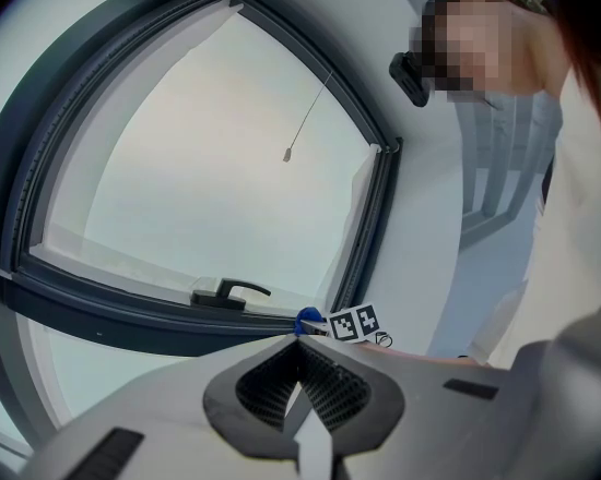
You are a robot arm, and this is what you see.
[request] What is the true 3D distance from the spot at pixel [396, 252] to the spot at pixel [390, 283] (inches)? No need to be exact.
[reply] Estimated: 4 in.
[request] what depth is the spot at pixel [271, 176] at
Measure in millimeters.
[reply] Maybe 383 mm.
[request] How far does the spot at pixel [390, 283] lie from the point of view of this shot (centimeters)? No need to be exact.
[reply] Around 49 cm.
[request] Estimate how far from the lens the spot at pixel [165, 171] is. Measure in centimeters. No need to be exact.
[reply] The spot at pixel [165, 171] sits about 24 cm away.
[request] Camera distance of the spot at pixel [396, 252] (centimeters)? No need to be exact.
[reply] Roughly 52 cm from the viewpoint.
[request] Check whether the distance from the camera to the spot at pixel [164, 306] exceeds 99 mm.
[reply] yes
